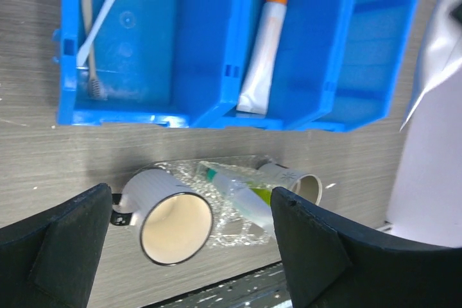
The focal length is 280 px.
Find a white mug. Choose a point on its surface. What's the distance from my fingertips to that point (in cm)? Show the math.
Where the fingertips would meet: at (190, 189), depth ≈ 14.9 cm
White mug: at (169, 219), depth ≈ 38.5 cm
Forward = object depth - fingertip depth = 38.5 - 14.9 = 23.6 cm
Right of the fingertips ≈ -3.2 cm
Down from the fingertips ≈ 7.1 cm
Total distance = √(forward² + right² + down²) = √(23.6² + (-3.2)² + 7.1²) = 24.9 cm
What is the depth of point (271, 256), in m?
0.56
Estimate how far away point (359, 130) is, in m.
0.59
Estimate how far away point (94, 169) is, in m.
0.34
